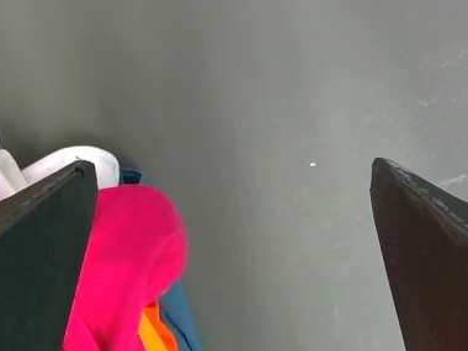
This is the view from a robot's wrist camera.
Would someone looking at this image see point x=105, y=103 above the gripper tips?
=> Yes.
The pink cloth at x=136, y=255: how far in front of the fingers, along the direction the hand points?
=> 2.3 cm.
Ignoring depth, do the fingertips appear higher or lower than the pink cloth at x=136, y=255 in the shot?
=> In the shot, the fingertips appear higher than the pink cloth at x=136, y=255.
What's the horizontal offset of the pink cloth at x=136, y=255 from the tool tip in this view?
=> Estimate: 5.0 cm to the left.
